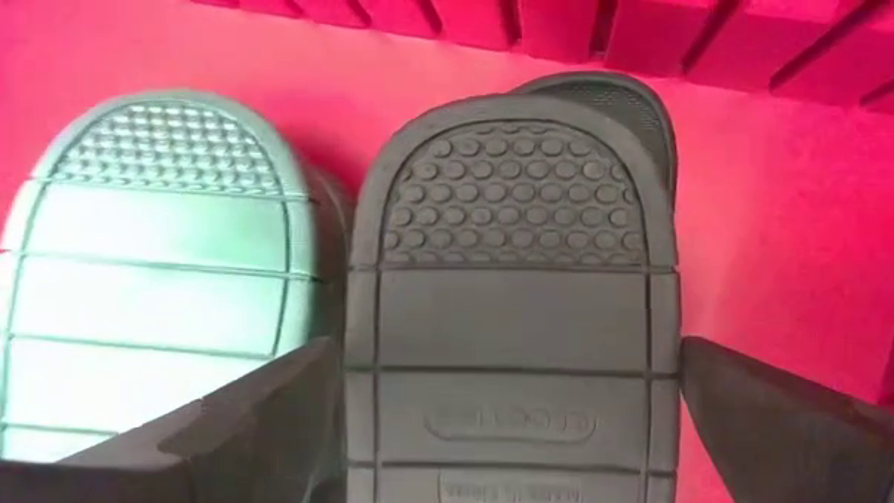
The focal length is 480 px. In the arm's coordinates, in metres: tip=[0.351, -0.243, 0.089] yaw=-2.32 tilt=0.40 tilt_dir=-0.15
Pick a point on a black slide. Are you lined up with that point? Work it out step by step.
Black slide: pixel (510, 267)
Spot straight below the gripper: (517, 352)
Gap right in the picture ≈ -0.001 m
Gap up in the picture ≈ 0.020 m
Picture right, in the arm's axes = (cos(yaw), sin(yaw)) = (cos(-2.32), sin(-2.32)) = (-0.681, -0.732)
Picture up, in the arm's axes = (-sin(yaw), cos(yaw)) = (0.732, -0.681)
Move = gap right × picture right + gap up × picture up = -0.001 × (-0.681, -0.732) + 0.020 × (0.732, -0.681) = (0.015, -0.013) m
Goal = tip + move = (0.351, -0.243) + (0.015, -0.013) = (0.366, -0.256) m
Distance to move = √(0.015² + (-0.013)²) = 0.01985 m
Lined up (within 0.02 m)? 0.01985 < 0.02, so yes
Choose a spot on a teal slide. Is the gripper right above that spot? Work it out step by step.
Teal slide: pixel (156, 254)
Spot straight below the gripper: (517, 352)
Gap right in the picture ≈ -0.114 m
Gap up in the picture ≈ 0.023 m
Picture right, in the arm's axes = (cos(yaw), sin(yaw)) = (cos(-2.32), sin(-2.32)) = (-0.681, -0.732)
Picture up, in the arm's axes = (-sin(yaw), cos(yaw)) = (0.732, -0.681)
Move = gap right × picture right + gap up × picture up = -0.114 × (-0.681, -0.732) + 0.023 × (0.732, -0.681) = (0.094, 0.068) m
Goal = tip + move = (0.351, -0.243) + (0.094, 0.068) = (0.445, -0.175) m
Distance to move = √(0.094² + 0.068²) = 0.116 m
Lined up (within 0.02 m)? 0.116 ≥ 0.02, so no
